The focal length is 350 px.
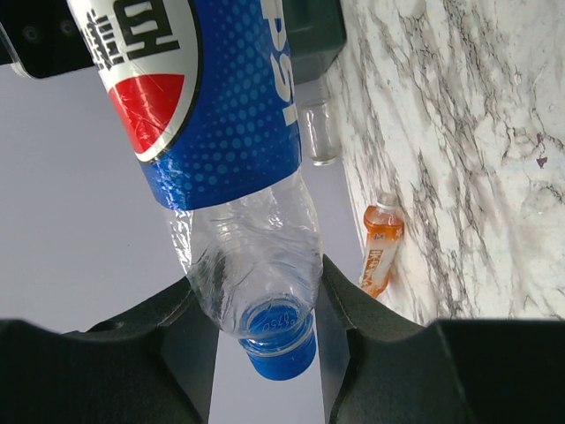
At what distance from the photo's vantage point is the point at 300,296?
0.106m

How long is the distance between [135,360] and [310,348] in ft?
0.282

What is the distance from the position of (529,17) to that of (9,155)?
0.886 meters

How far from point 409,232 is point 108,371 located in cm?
48.9

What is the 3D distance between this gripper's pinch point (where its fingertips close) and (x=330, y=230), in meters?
0.639

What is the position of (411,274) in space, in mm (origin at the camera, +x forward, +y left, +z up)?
(526, -193, -88)

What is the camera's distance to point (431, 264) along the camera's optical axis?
0.451 meters

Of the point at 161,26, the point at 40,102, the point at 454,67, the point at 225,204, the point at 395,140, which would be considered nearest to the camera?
the point at 161,26

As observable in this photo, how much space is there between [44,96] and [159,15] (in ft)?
2.743

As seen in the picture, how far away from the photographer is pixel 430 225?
1.405 ft

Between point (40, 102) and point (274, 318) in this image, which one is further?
point (40, 102)

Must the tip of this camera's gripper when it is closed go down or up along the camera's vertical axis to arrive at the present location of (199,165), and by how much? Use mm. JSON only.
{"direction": "up", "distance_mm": 30}

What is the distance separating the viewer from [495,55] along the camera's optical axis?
0.854 ft

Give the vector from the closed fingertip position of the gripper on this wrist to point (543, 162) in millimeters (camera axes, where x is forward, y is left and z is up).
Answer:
(93, -189, 57)

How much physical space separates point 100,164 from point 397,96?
2.021 ft

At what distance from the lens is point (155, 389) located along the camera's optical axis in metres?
0.063

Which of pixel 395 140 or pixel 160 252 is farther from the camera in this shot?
pixel 160 252

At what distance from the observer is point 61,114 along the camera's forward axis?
0.722 metres

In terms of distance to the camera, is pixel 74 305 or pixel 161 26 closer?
pixel 161 26

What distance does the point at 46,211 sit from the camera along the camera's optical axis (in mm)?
727

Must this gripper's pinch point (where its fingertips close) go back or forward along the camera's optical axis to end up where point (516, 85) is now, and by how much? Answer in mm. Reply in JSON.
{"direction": "forward", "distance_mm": 99}

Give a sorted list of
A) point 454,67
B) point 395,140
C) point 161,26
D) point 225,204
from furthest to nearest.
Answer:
1. point 395,140
2. point 454,67
3. point 225,204
4. point 161,26

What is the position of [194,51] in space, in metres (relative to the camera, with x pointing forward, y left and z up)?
(0.069, 0.018, 0.033)

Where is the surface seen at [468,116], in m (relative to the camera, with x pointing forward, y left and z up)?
(0.309, -0.165, 0.090)

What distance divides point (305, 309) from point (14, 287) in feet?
2.820

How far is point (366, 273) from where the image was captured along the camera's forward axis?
1.812ft

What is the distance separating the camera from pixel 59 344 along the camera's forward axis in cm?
4.1
